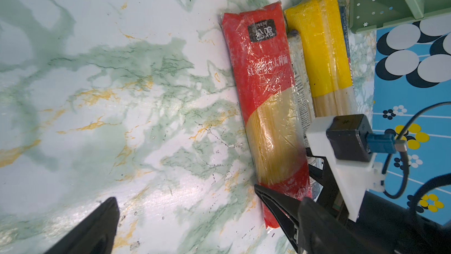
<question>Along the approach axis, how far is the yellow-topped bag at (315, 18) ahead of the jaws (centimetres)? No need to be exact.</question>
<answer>25 cm</answer>
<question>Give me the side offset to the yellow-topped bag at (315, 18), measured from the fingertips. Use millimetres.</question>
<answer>right 168 mm</answer>
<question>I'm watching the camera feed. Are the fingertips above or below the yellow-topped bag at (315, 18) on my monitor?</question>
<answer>below</answer>
